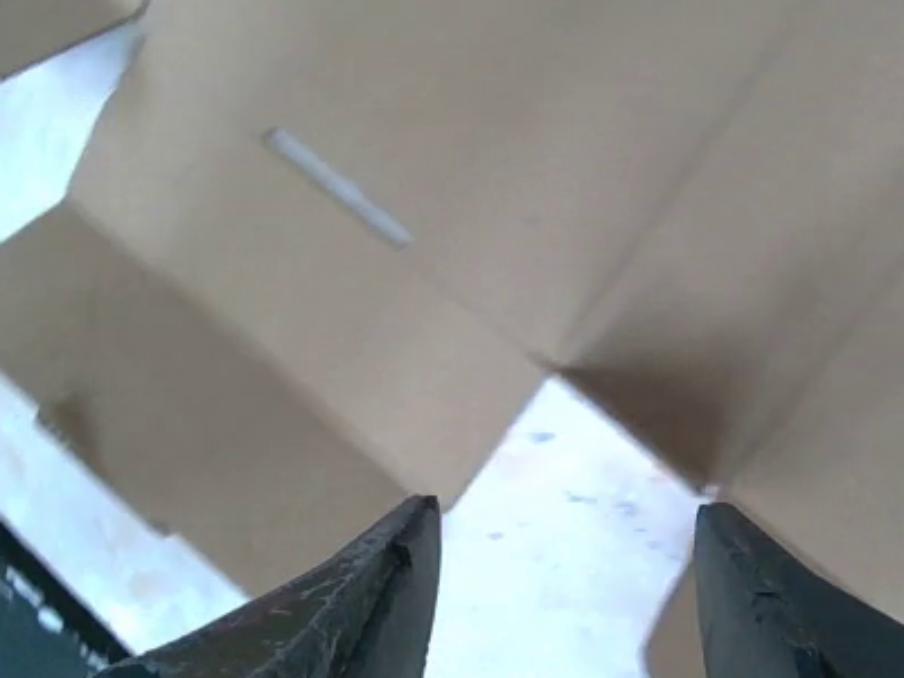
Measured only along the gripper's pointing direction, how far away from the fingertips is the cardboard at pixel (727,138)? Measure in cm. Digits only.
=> 12.8
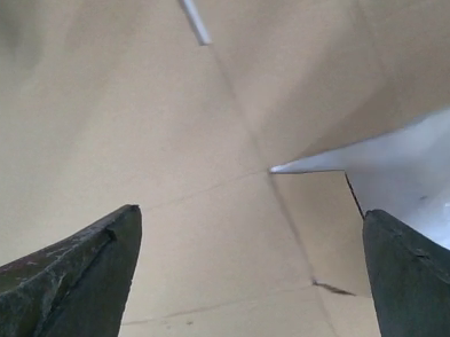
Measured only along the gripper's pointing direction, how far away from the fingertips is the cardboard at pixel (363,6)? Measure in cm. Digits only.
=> 6.7
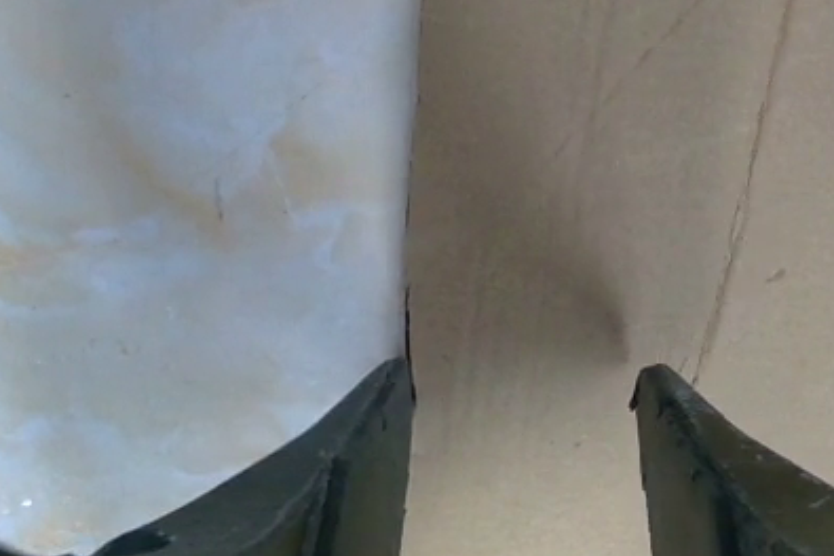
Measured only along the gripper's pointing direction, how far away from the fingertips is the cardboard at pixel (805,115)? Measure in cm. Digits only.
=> 3.3
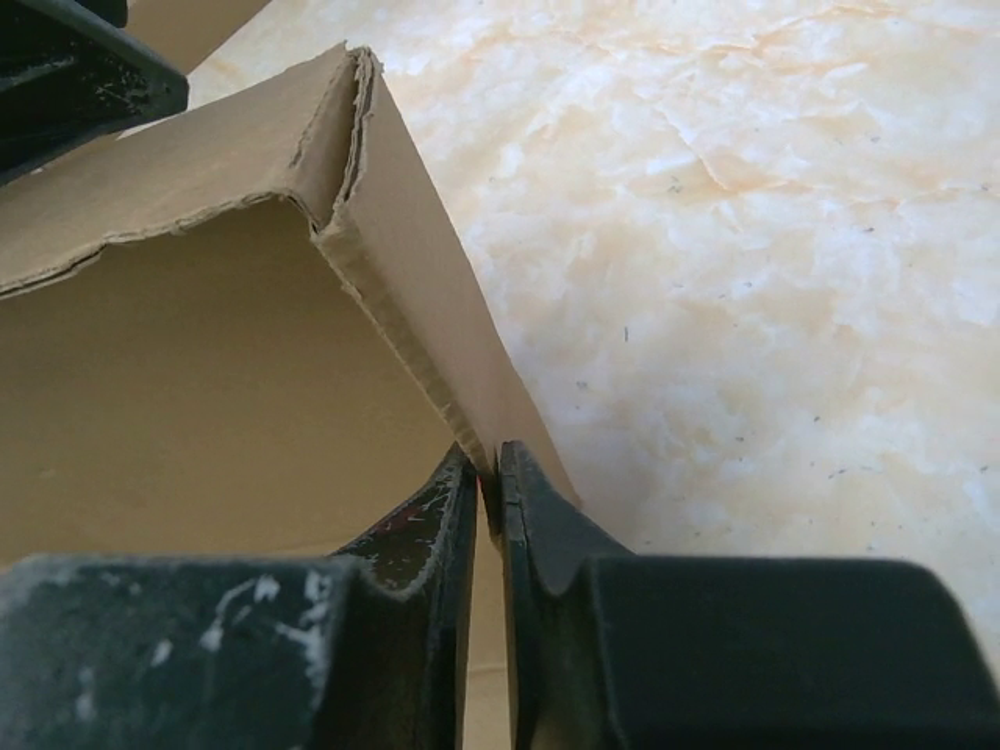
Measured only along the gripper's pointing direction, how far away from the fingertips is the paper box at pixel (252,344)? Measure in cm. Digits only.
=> 4.7
